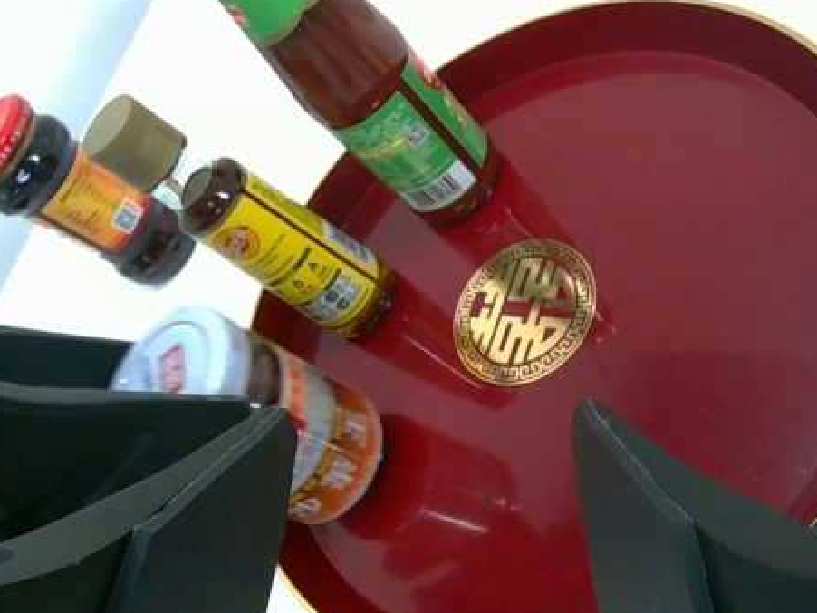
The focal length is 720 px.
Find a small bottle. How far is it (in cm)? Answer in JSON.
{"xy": [20, 158], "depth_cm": 40.4}
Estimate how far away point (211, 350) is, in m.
0.243
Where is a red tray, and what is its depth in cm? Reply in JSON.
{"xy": [709, 189], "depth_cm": 28.9}
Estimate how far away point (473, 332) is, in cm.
32.4
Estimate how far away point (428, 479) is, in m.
0.305
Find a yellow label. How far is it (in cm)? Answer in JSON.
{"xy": [278, 240], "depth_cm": 30.3}
